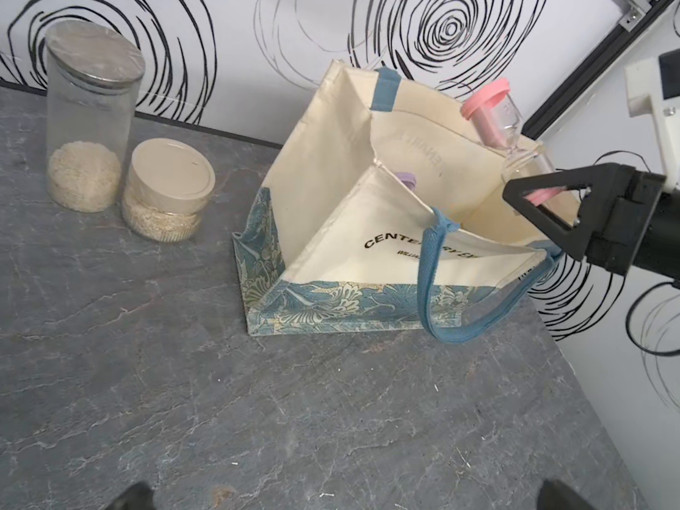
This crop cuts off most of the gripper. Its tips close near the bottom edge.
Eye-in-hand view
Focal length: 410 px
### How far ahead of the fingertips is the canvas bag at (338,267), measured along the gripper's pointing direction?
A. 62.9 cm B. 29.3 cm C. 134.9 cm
B.

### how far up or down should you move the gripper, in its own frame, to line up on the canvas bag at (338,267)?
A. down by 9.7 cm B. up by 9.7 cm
A.

